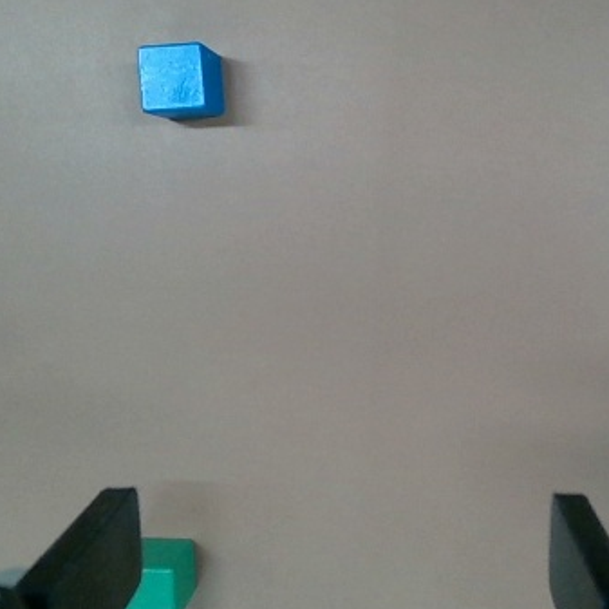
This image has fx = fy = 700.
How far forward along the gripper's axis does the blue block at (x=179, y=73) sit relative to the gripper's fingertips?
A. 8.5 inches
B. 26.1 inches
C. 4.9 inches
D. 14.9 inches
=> D
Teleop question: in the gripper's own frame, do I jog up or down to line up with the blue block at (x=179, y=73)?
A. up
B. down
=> A
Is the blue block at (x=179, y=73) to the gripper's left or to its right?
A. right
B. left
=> B
